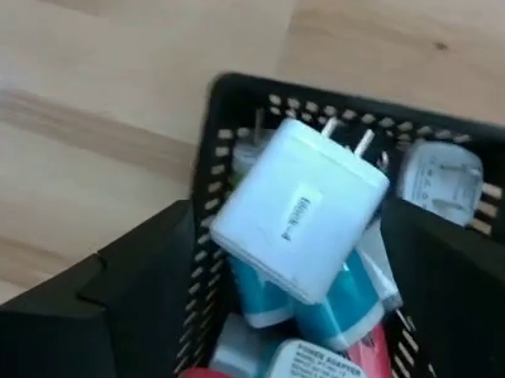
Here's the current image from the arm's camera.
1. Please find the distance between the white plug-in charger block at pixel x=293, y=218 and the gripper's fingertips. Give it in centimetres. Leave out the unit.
2.2
